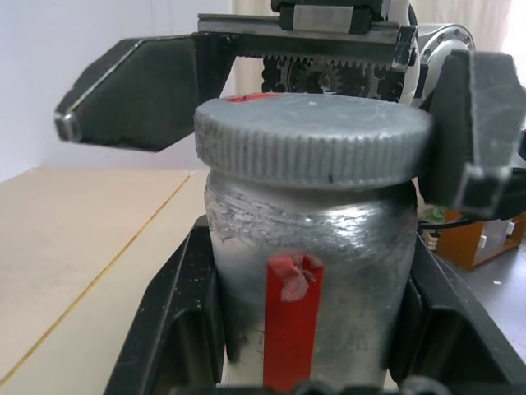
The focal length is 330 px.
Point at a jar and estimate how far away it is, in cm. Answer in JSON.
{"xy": [311, 201], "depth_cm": 5.4}
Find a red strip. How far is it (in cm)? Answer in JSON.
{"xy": [291, 349], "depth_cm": 6.1}
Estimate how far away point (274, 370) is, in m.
0.064
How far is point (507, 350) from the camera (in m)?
0.054
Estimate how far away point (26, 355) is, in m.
0.281
